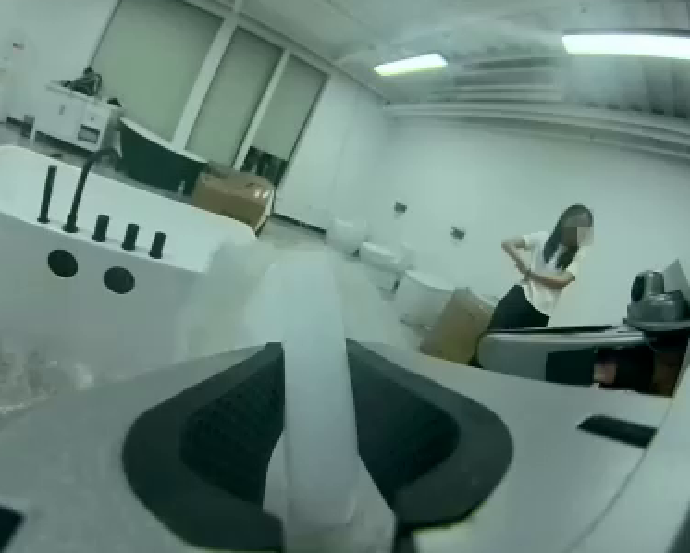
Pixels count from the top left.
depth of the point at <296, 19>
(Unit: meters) Around 2.733 m.
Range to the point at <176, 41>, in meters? Around 2.575 m.
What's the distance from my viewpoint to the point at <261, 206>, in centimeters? Around 290.6 cm.
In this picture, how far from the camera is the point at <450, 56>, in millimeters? Around 2428 mm.
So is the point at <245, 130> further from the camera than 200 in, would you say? No.
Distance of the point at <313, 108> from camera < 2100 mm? No.
